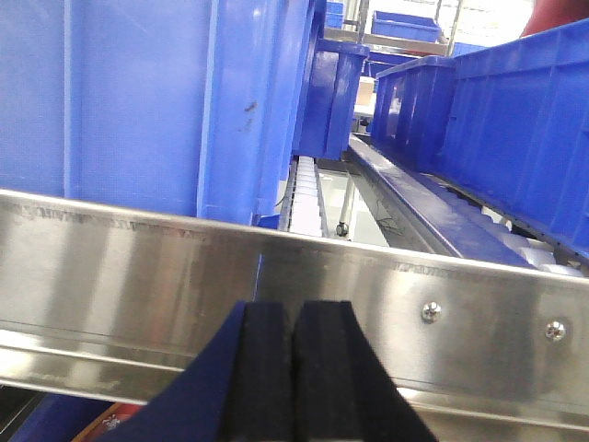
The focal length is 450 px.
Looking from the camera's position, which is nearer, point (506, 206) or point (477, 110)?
point (506, 206)

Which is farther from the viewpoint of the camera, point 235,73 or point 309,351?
point 235,73

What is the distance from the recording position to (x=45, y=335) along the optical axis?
0.232 m

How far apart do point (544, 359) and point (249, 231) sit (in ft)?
0.516

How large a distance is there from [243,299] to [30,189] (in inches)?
4.81

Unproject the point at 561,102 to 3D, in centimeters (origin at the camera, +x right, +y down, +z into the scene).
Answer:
(22.4, -7.9, 36.9)

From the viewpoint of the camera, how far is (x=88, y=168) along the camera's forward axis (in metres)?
0.233

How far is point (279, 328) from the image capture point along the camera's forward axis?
98 millimetres

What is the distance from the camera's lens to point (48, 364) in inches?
9.24

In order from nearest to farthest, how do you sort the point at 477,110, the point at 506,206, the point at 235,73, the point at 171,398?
the point at 171,398
the point at 235,73
the point at 506,206
the point at 477,110

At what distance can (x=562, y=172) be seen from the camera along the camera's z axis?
0.361m

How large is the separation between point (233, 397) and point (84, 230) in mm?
173

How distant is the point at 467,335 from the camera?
0.225 metres

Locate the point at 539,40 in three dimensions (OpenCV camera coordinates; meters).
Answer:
(0.228, -0.142, 0.409)

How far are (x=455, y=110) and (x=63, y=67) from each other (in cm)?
54.4

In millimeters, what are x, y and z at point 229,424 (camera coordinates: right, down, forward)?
(-8, 34, 69)

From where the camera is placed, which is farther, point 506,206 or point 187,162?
point 506,206

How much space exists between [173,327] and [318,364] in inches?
6.25

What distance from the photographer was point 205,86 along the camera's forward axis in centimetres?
21.7

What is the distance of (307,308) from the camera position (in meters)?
0.104

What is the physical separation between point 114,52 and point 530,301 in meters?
0.232

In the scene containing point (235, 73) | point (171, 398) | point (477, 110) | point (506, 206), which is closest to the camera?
point (171, 398)

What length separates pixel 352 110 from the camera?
78.2 centimetres
